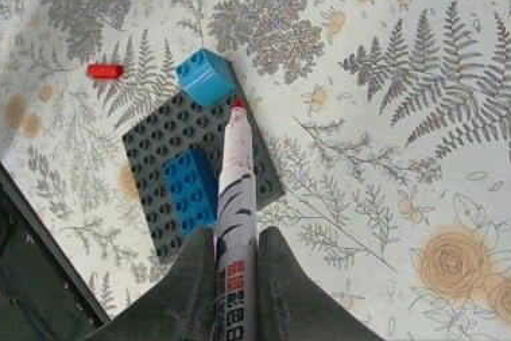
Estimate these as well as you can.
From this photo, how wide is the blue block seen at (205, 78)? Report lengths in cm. 4
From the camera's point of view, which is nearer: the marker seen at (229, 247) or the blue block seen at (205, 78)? marker
